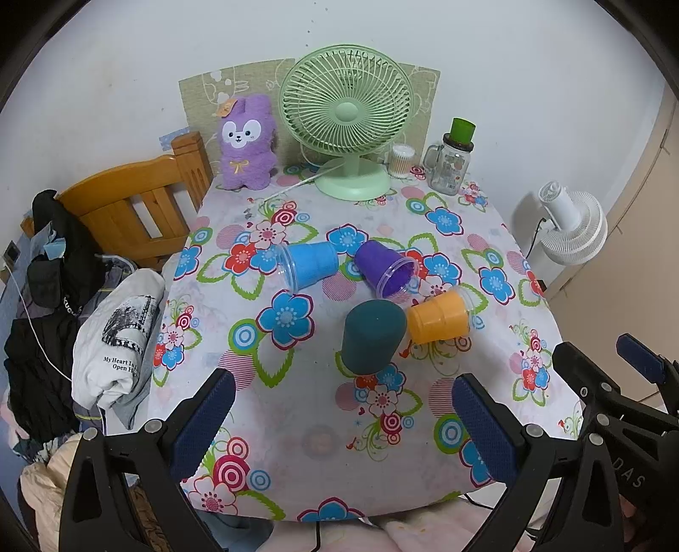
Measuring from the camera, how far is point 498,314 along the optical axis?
392 millimetres

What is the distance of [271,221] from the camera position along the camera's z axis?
1.606 feet

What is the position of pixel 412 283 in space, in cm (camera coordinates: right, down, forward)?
(11.6, -1.9, 41.7)

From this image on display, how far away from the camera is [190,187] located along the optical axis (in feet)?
1.832

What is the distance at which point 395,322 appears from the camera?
258mm

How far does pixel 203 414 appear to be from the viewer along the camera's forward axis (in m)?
0.079

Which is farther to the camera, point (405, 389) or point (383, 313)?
point (405, 389)

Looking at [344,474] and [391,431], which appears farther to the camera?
[391,431]

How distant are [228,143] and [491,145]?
699 millimetres

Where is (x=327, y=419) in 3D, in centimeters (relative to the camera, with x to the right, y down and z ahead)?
(-1.8, 15.5, 30.1)

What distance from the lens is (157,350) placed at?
0.332 meters

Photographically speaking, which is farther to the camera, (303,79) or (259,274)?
(259,274)

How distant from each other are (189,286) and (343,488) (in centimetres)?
39.4

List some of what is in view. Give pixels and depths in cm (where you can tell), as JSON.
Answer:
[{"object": "orange cup", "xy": [439, 317], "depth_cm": 32.0}, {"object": "purple cup", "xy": [385, 268], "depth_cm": 34.8}, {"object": "blue cup", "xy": [310, 266], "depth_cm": 36.2}, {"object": "dark teal cup", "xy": [372, 336], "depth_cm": 25.1}, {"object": "cotton-swab box", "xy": [401, 160], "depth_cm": 54.8}, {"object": "wooden chair", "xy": [119, 221]}]

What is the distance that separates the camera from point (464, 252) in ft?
1.520

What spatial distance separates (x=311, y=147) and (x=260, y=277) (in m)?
0.254

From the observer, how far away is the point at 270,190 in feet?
1.788

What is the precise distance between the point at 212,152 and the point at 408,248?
539 mm
